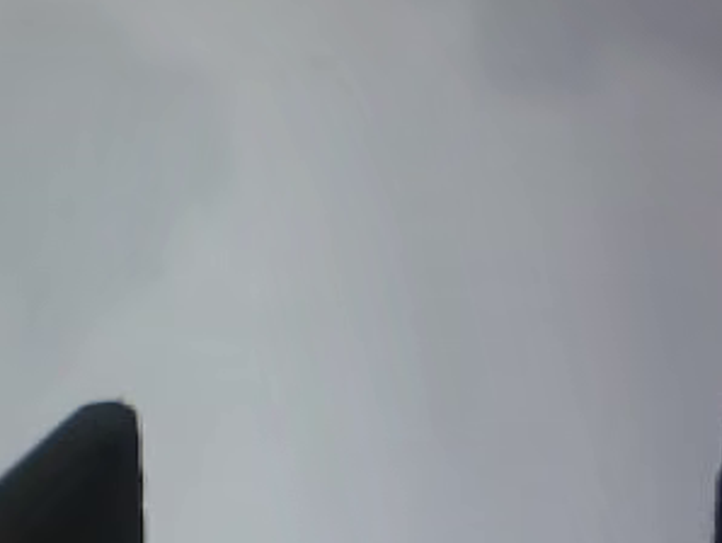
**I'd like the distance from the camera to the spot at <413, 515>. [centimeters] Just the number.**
26.4

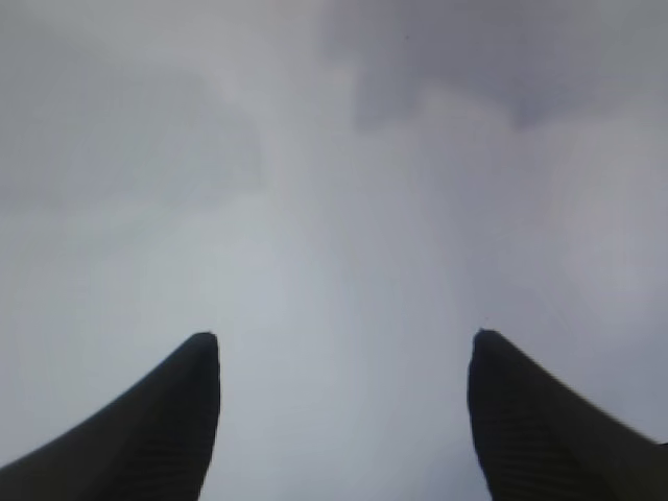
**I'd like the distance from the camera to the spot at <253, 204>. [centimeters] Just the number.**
23.8

